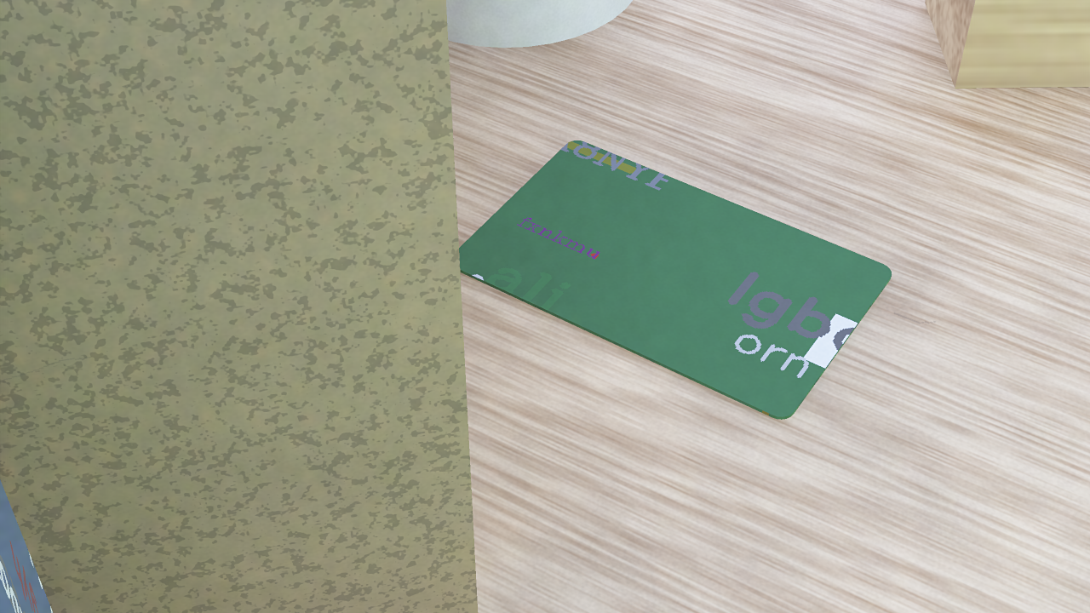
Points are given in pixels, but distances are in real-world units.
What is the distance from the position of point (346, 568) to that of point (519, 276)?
0.332 ft

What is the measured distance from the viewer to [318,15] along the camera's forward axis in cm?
18.2

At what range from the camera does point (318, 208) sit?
202 millimetres

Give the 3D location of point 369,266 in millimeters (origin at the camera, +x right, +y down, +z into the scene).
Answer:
(-24, -5, 211)

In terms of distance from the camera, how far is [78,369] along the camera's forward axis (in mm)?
213

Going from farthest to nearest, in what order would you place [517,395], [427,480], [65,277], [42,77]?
[517,395] > [427,480] > [65,277] > [42,77]

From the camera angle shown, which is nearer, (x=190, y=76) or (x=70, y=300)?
(x=190, y=76)

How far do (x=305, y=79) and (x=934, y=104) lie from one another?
23.8 centimetres

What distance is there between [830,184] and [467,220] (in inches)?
3.44

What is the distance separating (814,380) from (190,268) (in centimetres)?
15.5

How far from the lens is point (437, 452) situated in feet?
0.79

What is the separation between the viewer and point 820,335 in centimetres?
32.8

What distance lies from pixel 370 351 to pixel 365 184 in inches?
1.24

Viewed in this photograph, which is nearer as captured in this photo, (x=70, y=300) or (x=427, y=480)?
(x=70, y=300)

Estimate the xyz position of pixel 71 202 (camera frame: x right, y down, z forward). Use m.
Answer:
(-0.060, -0.013, 0.193)

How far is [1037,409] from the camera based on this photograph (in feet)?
1.03

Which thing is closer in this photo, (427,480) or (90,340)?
(90,340)

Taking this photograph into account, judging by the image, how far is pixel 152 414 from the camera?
22.2cm

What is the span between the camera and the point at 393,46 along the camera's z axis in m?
0.19

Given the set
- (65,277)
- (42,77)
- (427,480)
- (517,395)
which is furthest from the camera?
(517,395)

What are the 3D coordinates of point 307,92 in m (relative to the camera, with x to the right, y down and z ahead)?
(-0.029, -0.026, 0.189)

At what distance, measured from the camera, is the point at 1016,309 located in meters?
0.34
